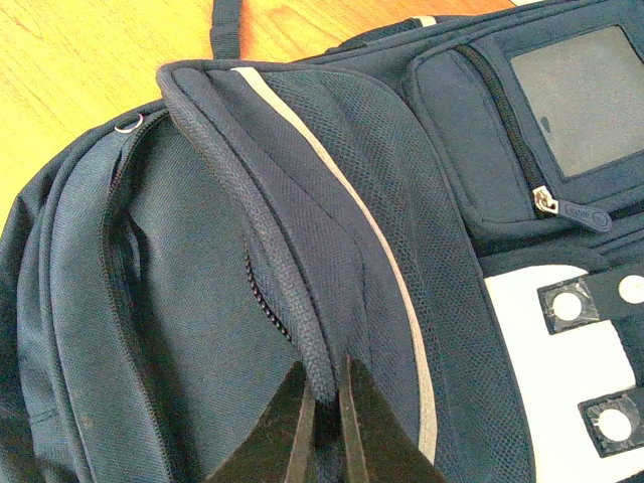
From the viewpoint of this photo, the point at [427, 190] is 20cm away.
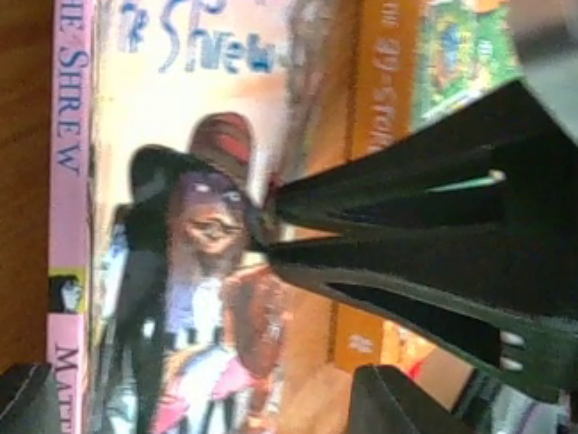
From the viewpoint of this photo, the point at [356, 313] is 26cm away.
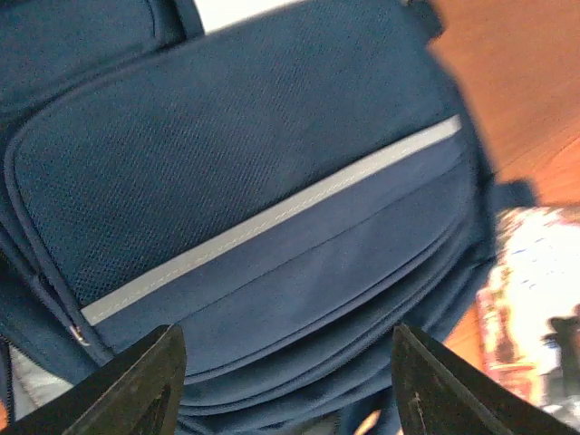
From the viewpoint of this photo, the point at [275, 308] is 17cm away.
